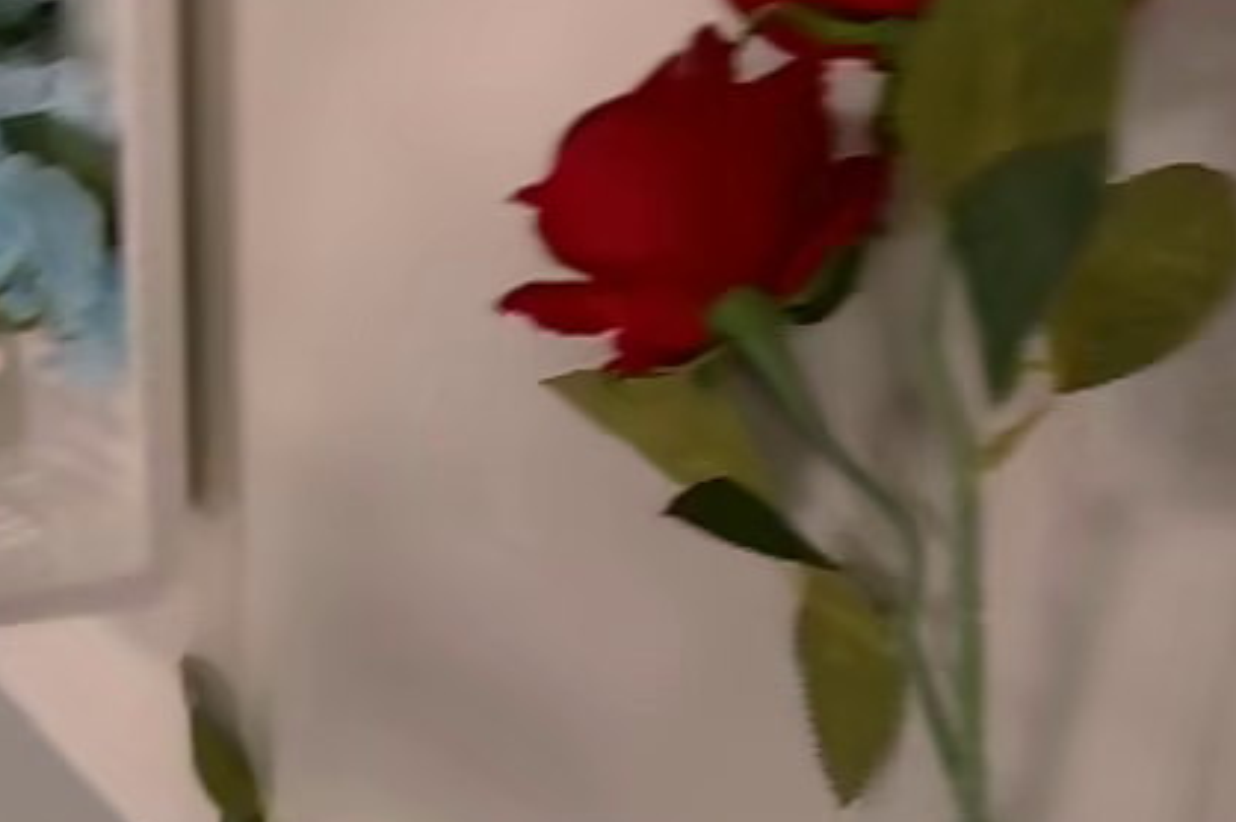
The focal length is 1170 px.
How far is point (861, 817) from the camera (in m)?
0.308
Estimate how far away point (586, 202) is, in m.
0.256
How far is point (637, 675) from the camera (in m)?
0.365
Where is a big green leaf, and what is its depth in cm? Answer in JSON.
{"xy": [853, 681], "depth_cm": 29.0}
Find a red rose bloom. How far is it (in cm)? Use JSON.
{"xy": [687, 187], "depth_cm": 24.7}
